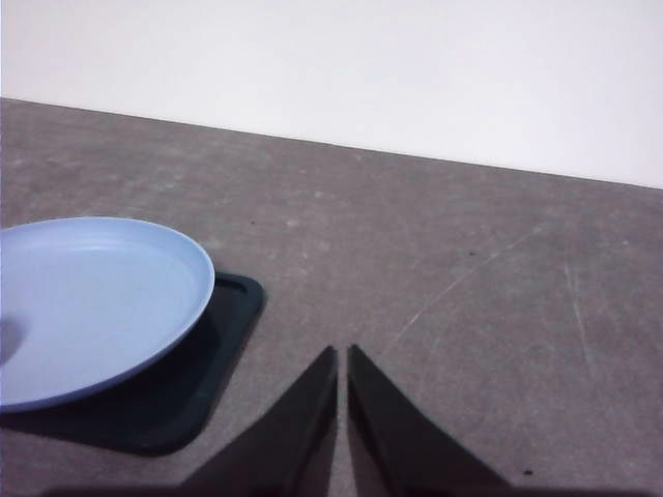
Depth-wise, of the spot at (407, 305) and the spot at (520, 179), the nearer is the spot at (407, 305).
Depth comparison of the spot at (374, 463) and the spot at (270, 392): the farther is the spot at (270, 392).
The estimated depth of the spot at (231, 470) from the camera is 68 mm.
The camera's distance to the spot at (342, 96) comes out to 690 mm.
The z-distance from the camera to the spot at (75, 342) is 301 mm.
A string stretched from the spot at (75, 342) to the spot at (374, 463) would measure 286 mm.
